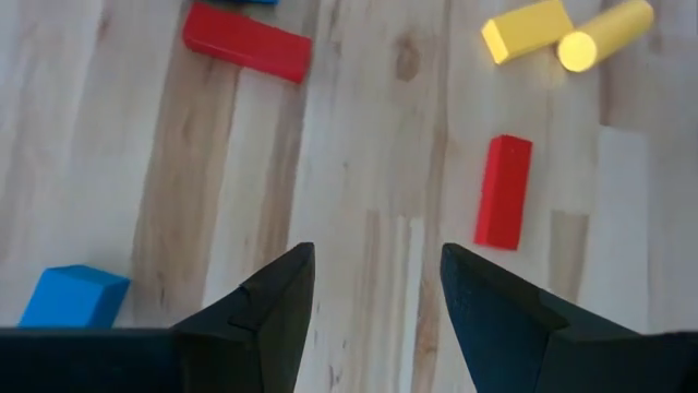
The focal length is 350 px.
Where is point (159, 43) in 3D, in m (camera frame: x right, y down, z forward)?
(-0.122, -0.099, 0.222)

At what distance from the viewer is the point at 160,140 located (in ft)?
0.71

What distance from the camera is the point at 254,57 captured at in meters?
0.22

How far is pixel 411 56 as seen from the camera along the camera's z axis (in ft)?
0.82

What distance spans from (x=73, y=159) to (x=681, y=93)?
1.466 feet

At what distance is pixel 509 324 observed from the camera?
2.81 inches

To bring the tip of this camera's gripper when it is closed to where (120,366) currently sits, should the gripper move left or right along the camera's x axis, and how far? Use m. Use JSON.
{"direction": "left", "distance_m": 0.033}

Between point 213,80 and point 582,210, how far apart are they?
0.903 feet

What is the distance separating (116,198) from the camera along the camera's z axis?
20.7 centimetres

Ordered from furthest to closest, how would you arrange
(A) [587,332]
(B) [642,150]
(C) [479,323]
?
(B) [642,150], (C) [479,323], (A) [587,332]

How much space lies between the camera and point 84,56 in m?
0.21

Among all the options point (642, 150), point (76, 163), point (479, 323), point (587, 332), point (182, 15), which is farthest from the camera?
point (642, 150)

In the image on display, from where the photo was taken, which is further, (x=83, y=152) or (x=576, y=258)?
(x=576, y=258)

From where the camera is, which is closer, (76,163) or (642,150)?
(76,163)

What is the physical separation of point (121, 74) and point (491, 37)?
0.25 metres

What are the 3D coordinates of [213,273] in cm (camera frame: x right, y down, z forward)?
(-8.3, 4.4, 21.1)

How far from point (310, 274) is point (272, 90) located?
0.17 meters

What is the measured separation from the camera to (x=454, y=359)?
0.23m

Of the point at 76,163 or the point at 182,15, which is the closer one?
the point at 76,163

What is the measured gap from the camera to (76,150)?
20.6 cm

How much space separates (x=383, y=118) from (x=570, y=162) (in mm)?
147

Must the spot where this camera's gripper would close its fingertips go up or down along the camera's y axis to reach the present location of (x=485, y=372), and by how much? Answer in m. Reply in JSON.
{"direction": "down", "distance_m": 0.021}

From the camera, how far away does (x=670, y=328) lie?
260 mm

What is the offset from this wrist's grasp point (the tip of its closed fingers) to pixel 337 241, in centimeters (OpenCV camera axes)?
(-1.9, 0.8, 11.7)

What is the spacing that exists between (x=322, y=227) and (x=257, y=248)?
0.04 m

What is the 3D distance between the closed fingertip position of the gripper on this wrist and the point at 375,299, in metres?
0.12

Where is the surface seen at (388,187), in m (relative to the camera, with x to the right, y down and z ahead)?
(0.025, -0.008, 0.236)
